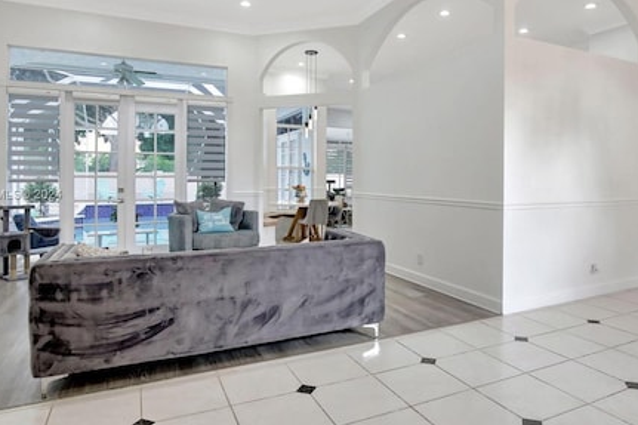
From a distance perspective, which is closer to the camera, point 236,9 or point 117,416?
point 117,416

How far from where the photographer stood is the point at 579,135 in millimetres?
4105

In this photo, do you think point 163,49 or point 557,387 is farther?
point 163,49

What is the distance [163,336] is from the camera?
2.74 metres

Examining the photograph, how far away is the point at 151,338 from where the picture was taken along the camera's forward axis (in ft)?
8.91

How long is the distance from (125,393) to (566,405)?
2.43 meters

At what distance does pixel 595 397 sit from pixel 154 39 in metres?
6.40

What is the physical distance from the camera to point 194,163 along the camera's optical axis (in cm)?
663

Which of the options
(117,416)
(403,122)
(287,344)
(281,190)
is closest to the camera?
(117,416)

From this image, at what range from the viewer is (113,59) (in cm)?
613

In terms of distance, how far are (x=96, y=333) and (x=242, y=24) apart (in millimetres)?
5207

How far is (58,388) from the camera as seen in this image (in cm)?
264

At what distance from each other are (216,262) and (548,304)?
3112 mm

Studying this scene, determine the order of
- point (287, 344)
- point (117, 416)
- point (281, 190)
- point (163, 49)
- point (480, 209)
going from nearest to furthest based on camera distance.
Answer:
point (117, 416), point (287, 344), point (480, 209), point (163, 49), point (281, 190)

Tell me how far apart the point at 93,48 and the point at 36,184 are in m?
1.93

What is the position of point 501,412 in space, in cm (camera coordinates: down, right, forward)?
(103, 95, 224)

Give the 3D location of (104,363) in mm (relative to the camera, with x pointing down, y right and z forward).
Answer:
(871, -1236, 2652)

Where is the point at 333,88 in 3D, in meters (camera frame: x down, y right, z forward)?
(-2.94, 0.37, 10.12)

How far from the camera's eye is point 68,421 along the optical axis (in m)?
2.29

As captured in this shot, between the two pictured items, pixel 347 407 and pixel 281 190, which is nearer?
pixel 347 407

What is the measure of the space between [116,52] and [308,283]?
4.76 meters

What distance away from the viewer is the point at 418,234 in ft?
16.1

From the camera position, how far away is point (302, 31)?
20.7 feet
